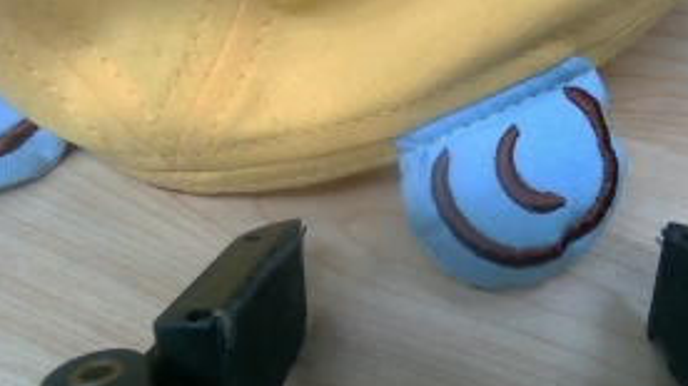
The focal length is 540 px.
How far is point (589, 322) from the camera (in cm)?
11.0
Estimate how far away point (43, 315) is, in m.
0.110
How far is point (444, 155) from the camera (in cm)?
10.2
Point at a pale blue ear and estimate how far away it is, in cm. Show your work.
Pixel: (512, 165)
Edges: (416, 233), (620, 140)
Size in the image = √((620 - 416)² + (233 - 140)²) = 224 px
Real size ≈ 4.3 cm
Distance from the camera = focal length × real size / size in the image = 540 × 4.3 / 224 = 10.4 cm
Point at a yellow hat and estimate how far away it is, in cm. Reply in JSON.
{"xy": [233, 61], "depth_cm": 10.3}
